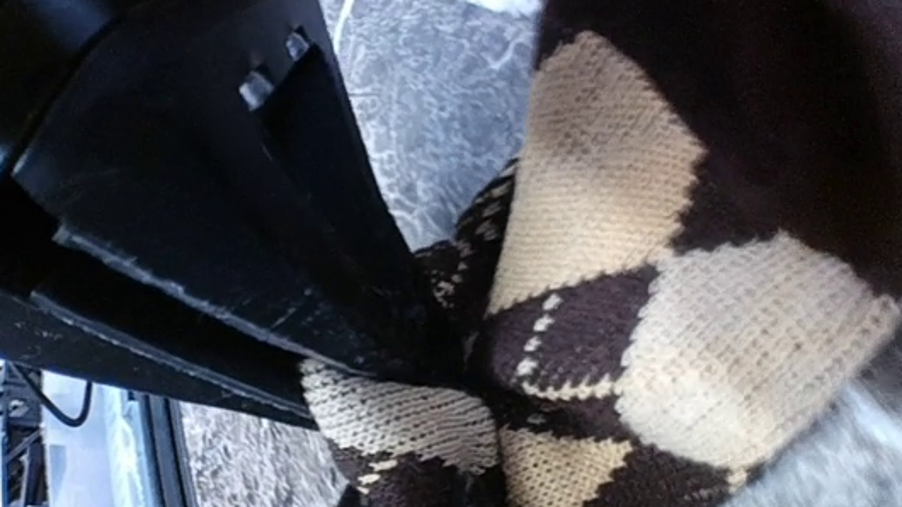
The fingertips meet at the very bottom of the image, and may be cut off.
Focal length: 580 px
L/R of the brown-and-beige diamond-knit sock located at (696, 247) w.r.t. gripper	Right.
